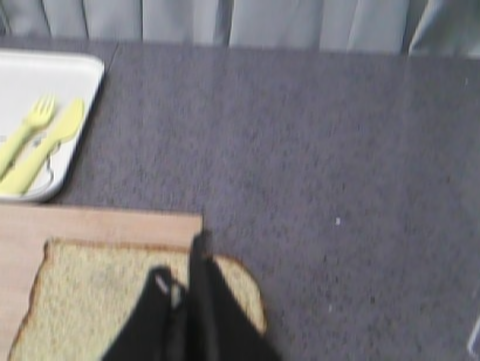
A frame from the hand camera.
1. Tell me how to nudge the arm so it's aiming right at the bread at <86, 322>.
5.6 cm to the left, then 14.4 cm down
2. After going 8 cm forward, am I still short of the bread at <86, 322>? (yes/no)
yes
